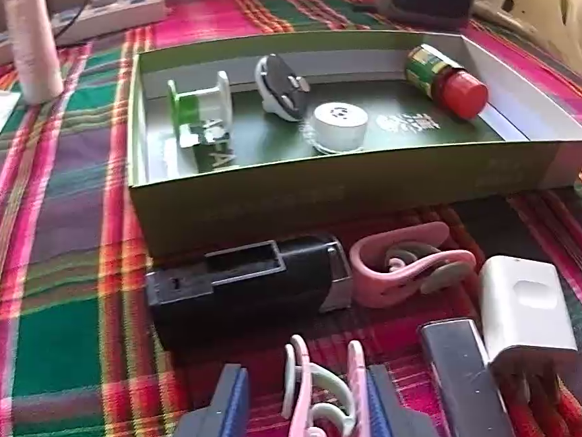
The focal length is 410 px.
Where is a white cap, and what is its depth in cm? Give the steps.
Location: (338, 127)
Opposite edges: (310, 127), (366, 127)
Size in pixels = 366 - 310 = 56 px
Physical size ~ 2.7 cm
Distance from the camera = focal length * physical size / size in pixels = 410 * 2.7 / 56 = 19.8 cm
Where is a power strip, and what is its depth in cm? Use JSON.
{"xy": [143, 8], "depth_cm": 35.8}
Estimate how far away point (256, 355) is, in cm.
13.6
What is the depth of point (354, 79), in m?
0.268
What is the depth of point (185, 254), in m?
0.160
